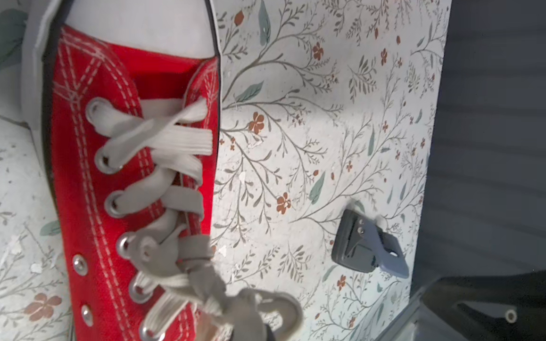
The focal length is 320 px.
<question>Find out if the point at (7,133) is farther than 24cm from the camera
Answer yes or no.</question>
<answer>no</answer>
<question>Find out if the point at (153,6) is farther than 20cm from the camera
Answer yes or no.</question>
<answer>no</answer>
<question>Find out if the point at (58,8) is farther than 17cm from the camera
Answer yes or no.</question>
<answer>no</answer>
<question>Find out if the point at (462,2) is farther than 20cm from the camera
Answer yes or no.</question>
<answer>yes</answer>
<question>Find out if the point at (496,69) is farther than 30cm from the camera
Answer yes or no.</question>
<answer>yes</answer>
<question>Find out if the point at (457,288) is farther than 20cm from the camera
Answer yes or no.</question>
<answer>no</answer>
